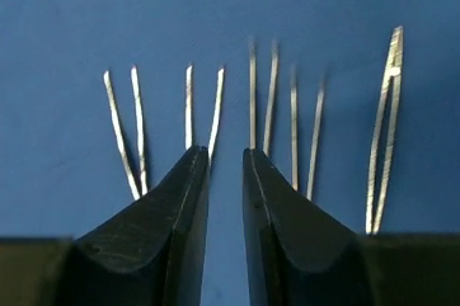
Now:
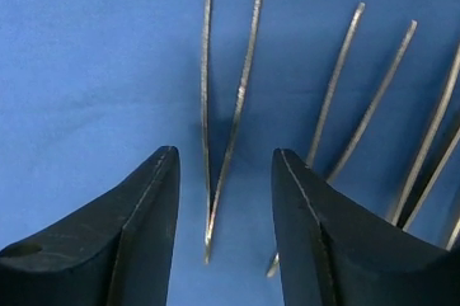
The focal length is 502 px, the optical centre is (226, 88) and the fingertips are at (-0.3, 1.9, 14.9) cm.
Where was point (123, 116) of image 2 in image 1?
[83, 165]
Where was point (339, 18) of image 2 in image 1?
[182, 75]
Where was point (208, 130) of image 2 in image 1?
[130, 163]
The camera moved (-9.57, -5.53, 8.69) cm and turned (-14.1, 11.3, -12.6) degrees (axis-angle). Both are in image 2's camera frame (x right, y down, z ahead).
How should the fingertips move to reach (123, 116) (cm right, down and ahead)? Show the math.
Same point in image 1: (83, 165)
Lens distortion: small
Corrected for the turn = (83, 165) rotated by (14.1, -11.3, 12.6) degrees = (-33, -5)
Parallax in x = -33 - 123 = -156 px
Pixels from centre = -33 - 226 = -259 px
Depth = (focal length * move right - pixels from centre * move ahead) / parallax = (502 * (-9.57) - (-259) * 8.69) / (-156) = (-4804.14 - (-2250.71)) / (-156) = -2553.43 / (-156) = 16.4 cm
Right of the camera = (x - centre x) * depth / focal length = (123 - 226) * 16.4 / 502 = -3.4 cm
Down from the camera = (y - centre y) * depth / focal length = (116 - 88) * 16.4 / 502 = 0.9 cm
From the fingertips = (right, down, depth) - fingertips = (-3.4, 0.9, 16.4) - (-0.3, 1.9, 14.9) = (-3.1, -1.0, 1.5) cm
Would the fingertips close on that exact spot? no
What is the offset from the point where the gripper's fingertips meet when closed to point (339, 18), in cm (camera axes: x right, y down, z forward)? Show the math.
Same point in image 1: (182, 75)
Lens distortion: small
Corrected for the turn = (182, 75) rotated by (14.1, -11.3, 12.6) degrees = (94, -76)
Parallax in x = 94 - 339 = -245 px
Pixels from centre = 94 - 226 = -132 px
Depth = (focal length * move right - pixels from centre * move ahead) / parallax = (502 * (-9.57) - (-132) * 8.69) / (-245) = (-4804.14 - (-1147.08)) / (-245) = -3657.06 / (-245) = 14.9 cm
Right of the camera = (x - centre x) * depth / focal length = (339 - 226) * 14.9 / 502 = 3.4 cm
Down from the camera = (y - centre y) * depth / focal length = (18 - 88) * 14.9 / 502 = -2.1 cm
From the fingertips = (right, down, depth) - fingertips = (3.4, -2.1, 14.9) - (-0.3, 1.9, 14.9) = (3.7, -4.0, 0.0) cm
Would the fingertips close on that exact spot? no
